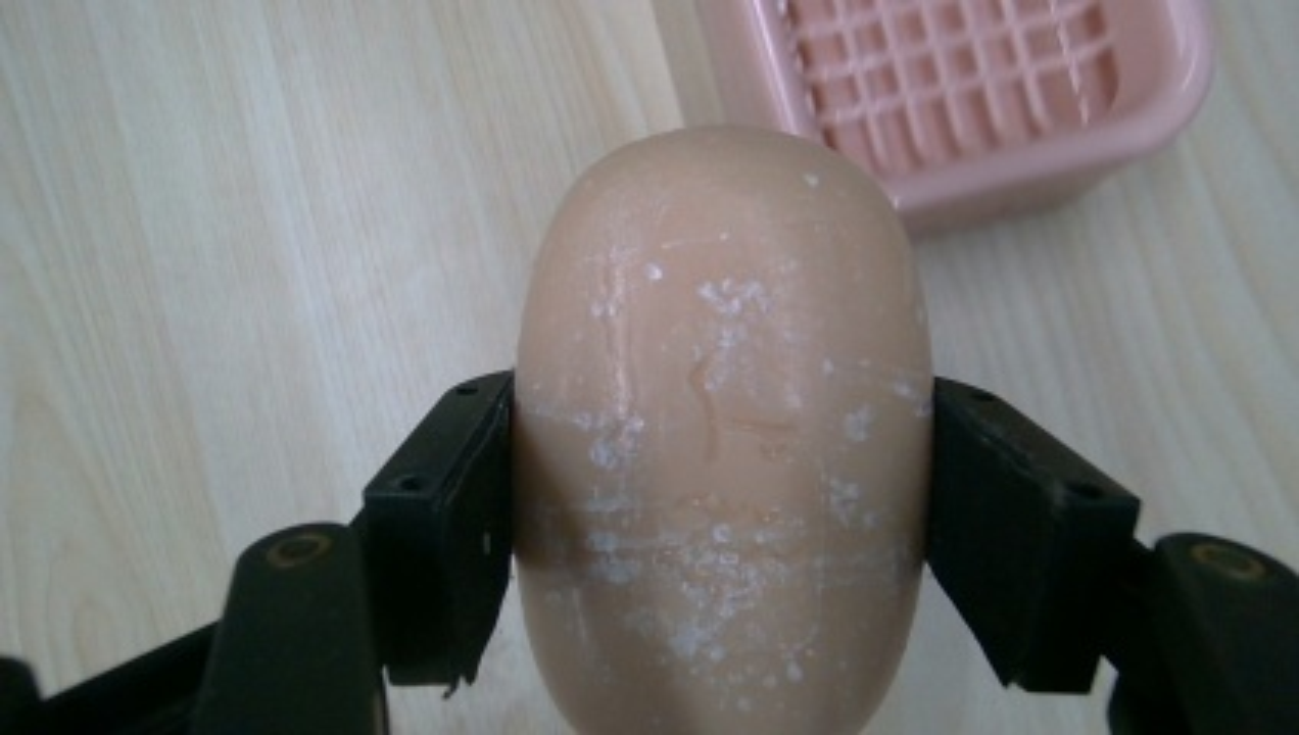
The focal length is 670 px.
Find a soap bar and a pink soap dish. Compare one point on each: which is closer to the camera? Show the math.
Soap bar: at (724, 381), depth ≈ 7.3 cm
Pink soap dish: at (991, 99), depth ≈ 12.1 cm
Compare the depths: 7.3 < 12.1
Closer to the camera: soap bar
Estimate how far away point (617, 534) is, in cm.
7.6
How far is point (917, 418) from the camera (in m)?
0.081
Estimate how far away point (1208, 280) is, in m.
0.155
